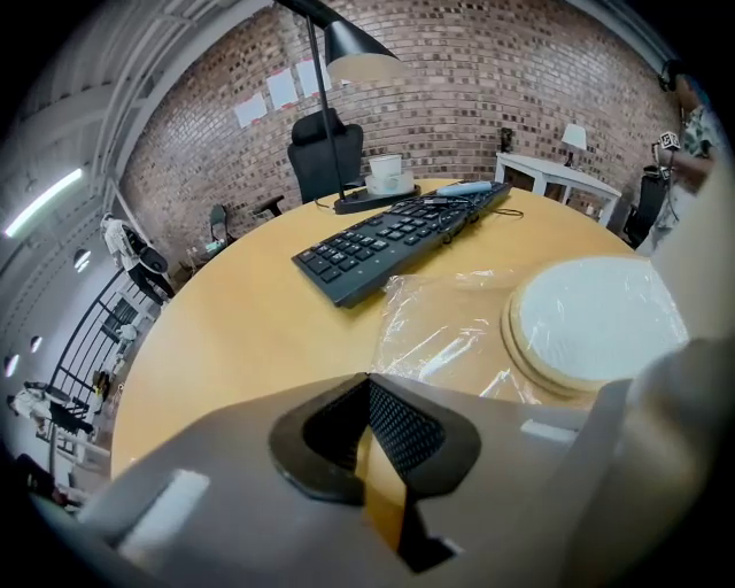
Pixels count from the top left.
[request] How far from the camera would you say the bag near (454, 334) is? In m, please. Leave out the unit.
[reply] 0.117
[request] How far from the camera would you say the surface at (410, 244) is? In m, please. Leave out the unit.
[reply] 0.165
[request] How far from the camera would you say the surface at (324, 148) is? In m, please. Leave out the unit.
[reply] 0.887
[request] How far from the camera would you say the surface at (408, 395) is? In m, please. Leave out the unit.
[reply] 0.078
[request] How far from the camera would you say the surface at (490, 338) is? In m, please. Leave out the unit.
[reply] 0.106
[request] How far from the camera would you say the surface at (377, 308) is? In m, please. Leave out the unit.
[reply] 0.156
